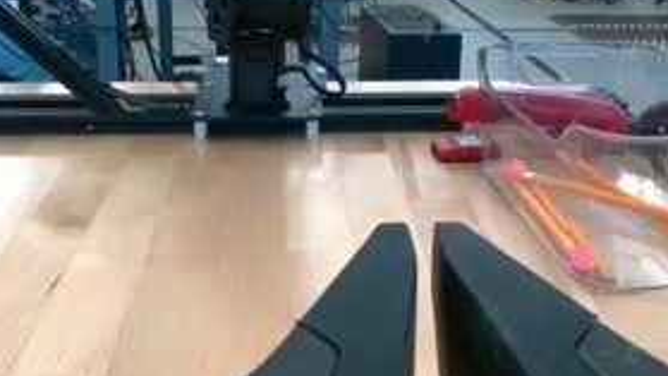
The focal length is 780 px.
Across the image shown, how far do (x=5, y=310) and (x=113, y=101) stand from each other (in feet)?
1.148

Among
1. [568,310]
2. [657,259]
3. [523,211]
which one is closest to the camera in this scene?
[568,310]

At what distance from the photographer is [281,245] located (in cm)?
54.1

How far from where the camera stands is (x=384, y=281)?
85 mm

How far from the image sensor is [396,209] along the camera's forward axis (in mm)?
599

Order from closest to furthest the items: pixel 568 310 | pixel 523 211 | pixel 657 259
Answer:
pixel 568 310 → pixel 657 259 → pixel 523 211

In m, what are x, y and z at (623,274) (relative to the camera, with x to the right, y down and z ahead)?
(0.189, 0.056, 0.505)

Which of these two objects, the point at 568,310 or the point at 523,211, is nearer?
the point at 568,310

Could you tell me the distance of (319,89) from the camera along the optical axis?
0.810 metres

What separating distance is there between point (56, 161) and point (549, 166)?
41.3 centimetres

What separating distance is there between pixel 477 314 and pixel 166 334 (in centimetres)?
37.8

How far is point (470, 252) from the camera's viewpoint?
96 millimetres

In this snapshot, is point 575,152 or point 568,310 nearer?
point 568,310

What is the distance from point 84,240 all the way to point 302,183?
7.05 inches

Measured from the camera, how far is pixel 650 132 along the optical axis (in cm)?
71.7

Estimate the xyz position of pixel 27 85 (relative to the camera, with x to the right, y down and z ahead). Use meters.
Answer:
(-0.357, -0.121, 0.912)

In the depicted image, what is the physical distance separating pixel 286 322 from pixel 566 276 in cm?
18.8

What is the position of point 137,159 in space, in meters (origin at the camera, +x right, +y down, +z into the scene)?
(-0.171, -0.026, 0.687)

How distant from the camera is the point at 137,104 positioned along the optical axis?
77.2 cm

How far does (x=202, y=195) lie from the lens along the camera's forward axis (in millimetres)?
617

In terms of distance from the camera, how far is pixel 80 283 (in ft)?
1.607
